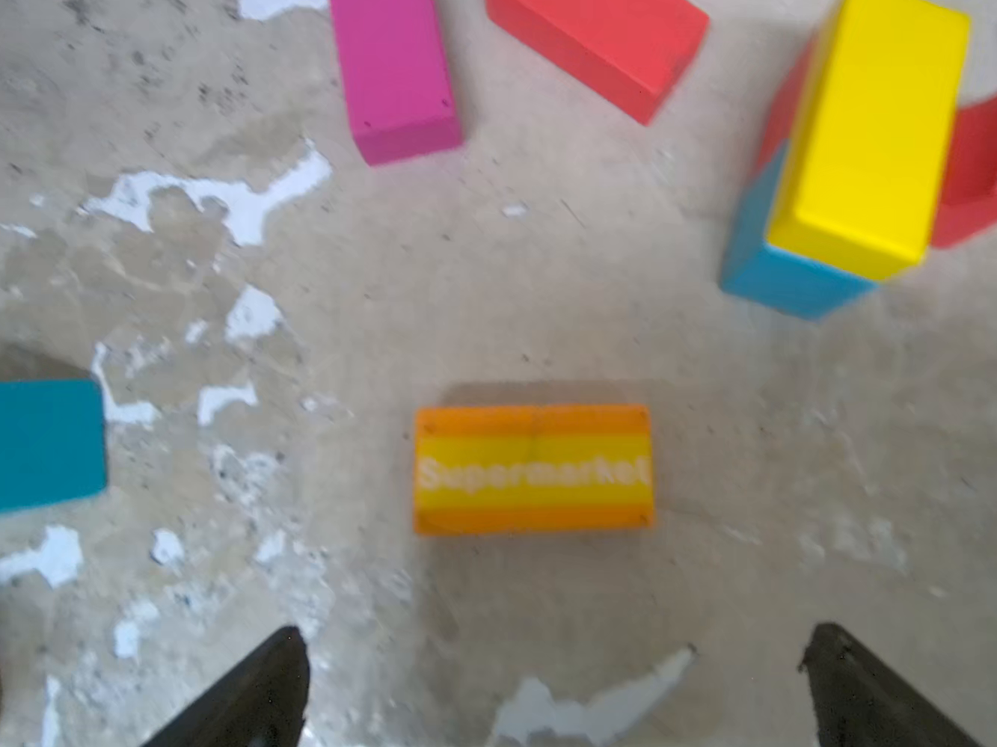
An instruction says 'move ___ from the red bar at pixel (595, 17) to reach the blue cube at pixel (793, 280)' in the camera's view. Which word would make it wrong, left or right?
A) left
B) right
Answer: A) left
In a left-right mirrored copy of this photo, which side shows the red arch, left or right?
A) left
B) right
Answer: A) left
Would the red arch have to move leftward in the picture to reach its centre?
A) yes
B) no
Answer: A) yes
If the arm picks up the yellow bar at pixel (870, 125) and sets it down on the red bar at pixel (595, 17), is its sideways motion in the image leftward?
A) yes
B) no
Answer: A) yes
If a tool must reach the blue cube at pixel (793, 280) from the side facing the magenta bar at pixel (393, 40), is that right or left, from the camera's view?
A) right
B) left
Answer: B) left
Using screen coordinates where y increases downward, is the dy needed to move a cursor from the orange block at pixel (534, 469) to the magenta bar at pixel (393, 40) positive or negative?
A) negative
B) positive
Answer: A) negative
